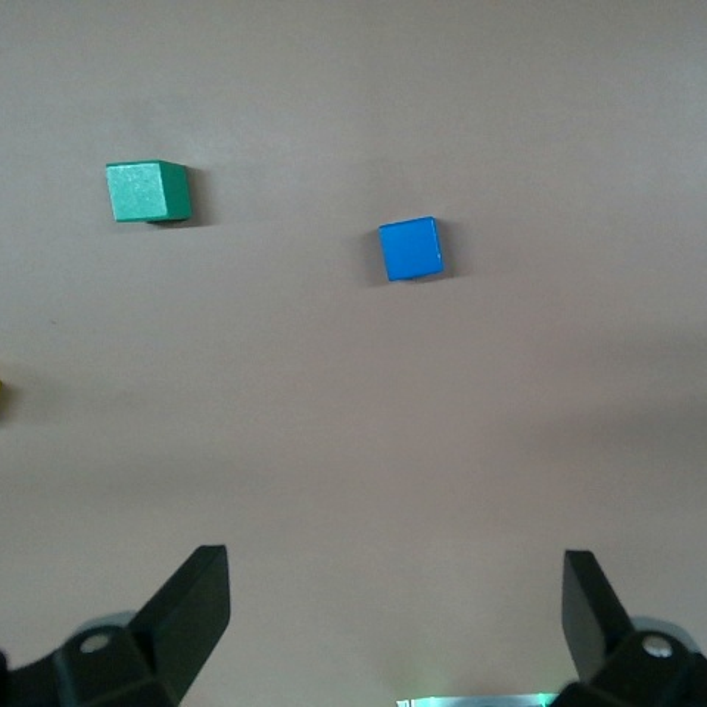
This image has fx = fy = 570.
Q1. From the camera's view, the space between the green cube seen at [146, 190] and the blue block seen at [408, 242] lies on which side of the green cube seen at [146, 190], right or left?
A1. right

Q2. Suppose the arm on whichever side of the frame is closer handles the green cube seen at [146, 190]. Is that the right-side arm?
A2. no

